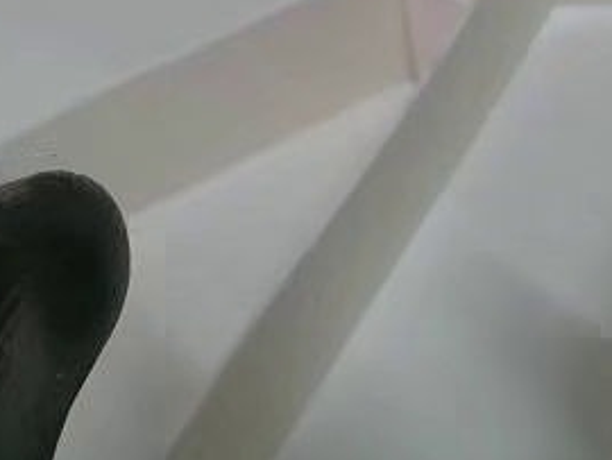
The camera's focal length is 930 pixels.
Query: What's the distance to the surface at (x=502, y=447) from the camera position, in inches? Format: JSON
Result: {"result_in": 5.8}
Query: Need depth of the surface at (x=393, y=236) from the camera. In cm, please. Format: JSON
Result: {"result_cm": 16.7}
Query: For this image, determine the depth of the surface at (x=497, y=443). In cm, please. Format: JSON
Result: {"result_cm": 14.9}
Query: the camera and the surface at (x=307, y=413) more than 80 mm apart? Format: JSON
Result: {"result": true}
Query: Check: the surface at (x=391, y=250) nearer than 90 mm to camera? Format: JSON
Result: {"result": false}
